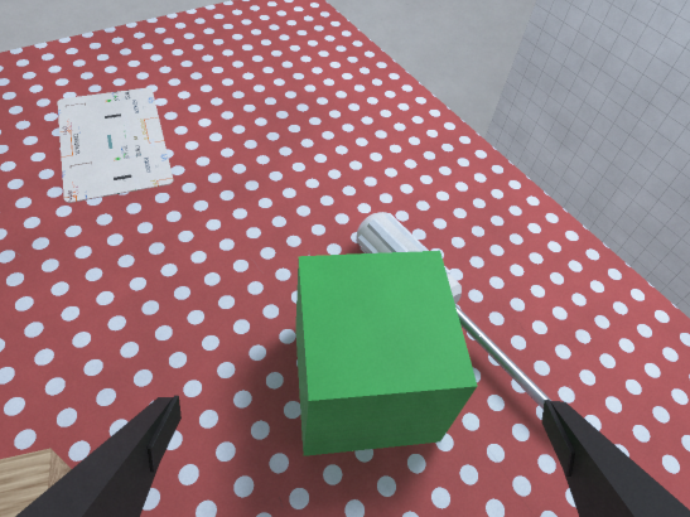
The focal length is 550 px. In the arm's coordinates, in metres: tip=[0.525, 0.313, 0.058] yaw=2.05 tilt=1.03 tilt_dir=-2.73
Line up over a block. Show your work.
Block: at (379, 351)
Going straight down, the gripper lands at: (337, 489)
Gap right in the picture ≈ 0.008 m
Gap up in the picture ≈ 0.031 m
Picture right, in the arm's axes = (cos(yaw), sin(yaw)) = (cos(2.05), sin(2.05)) = (-0.461, 0.887)
Picture up, in the arm's axes = (-sin(yaw), cos(yaw)) = (-0.887, -0.461)
Move = gap right * picture right + gap up * picture up = 0.008 * (-0.461, 0.887) + 0.031 * (-0.887, -0.461) = (-0.031, -0.007) m
New position = tip + move = (0.525, 0.313) + (-0.031, -0.007) = (0.494, 0.306) m
Length of the move = sqrt((-0.031)^2 + (-0.007)^2) = 0.032 m
Already lined up (within 0.02 m)? 0.032 >= 0.02, so no
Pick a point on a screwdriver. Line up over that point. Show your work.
Screwdriver: at (397, 238)
Going straight down, the gripper lands at: (337, 489)
Gap right in the picture ≈ 0.022 m
Gap up in the picture ≈ 0.106 m
Picture right, in the arm's axes = (cos(yaw), sin(yaw)) = (cos(2.05), sin(2.05)) = (-0.461, 0.887)
Picture up, in the arm's axes = (-sin(yaw), cos(yaw)) = (-0.887, -0.461)
Move = gap right * picture right + gap up * picture up = 0.022 * (-0.461, 0.887) + 0.106 * (-0.887, -0.461) = (-0.104, -0.029) m
New position = tip + move = (0.525, 0.313) + (-0.104, -0.029) = (0.421, 0.284) m
Length of the move = sqrt((-0.104)^2 + (-0.029)^2) = 0.108 m
Already lined up (within 0.02 m)? 0.108 >= 0.02, so no
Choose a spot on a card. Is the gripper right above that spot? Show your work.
Card: at (111, 144)
Going straight down, the gripper lands at: (337, 489)
Gap right in the picture ≈ -0.135 m
Gap up in the picture ≈ 0.175 m
Picture right, in the arm's axes = (cos(yaw), sin(yaw)) = (cos(2.05), sin(2.05)) = (-0.461, 0.887)
Picture up, in the arm's axes = (-sin(yaw), cos(yaw)) = (-0.887, -0.461)
Move = gap right * picture right + gap up * picture up = -0.135 * (-0.461, 0.887) + 0.175 * (-0.887, -0.461) = (-0.093, -0.200) m
New position = tip + move = (0.525, 0.313) + (-0.093, -0.200) = (0.432, 0.113) m
Length of the move = sqrt((-0.093)^2 + (-0.200)^2) = 0.221 m
Lined up (within 0.02 m)? 0.221 >= 0.02, so no
